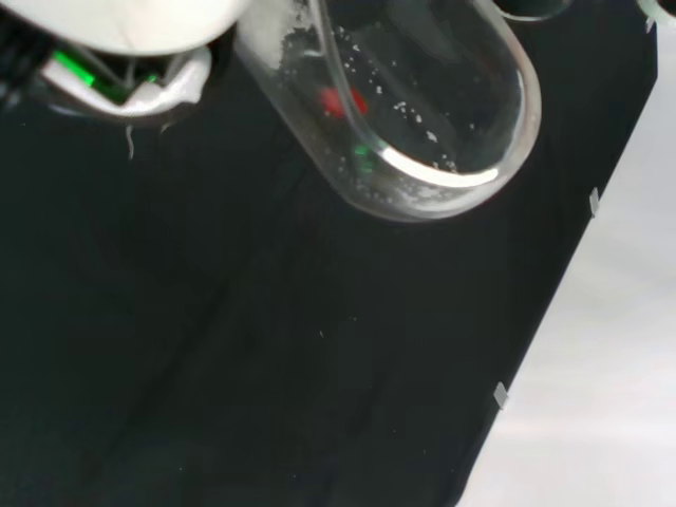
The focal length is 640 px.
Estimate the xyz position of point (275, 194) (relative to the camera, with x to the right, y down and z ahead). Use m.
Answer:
(-0.038, -0.034, 0.371)

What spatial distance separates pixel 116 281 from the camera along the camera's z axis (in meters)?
0.302

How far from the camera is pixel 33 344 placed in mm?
277

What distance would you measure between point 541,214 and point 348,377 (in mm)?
338

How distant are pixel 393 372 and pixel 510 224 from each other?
213mm

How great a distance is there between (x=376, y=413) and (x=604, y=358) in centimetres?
34.4

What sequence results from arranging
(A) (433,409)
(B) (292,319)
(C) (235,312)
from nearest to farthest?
(C) (235,312)
(B) (292,319)
(A) (433,409)

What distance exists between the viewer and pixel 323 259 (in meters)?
0.421

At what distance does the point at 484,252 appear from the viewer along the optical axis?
61.3 cm

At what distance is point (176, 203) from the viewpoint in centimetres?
31.8

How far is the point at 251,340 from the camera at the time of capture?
1.262ft

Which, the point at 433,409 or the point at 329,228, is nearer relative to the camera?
the point at 329,228

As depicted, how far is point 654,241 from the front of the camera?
78.5cm

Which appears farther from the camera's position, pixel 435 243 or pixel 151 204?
pixel 435 243

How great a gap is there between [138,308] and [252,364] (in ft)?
0.317

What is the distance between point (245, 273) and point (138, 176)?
0.302ft

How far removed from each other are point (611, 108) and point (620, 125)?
2.25 inches

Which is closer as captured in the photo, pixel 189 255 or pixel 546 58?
pixel 189 255

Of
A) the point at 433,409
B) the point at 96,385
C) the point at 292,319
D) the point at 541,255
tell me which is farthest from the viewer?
the point at 541,255

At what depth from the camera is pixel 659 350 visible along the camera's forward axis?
725 millimetres

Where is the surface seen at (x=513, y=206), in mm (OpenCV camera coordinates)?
(172, -48, 643)

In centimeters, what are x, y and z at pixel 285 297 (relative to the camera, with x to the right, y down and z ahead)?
(-3.4, 2.7, 40.0)

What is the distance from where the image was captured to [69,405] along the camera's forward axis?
298mm
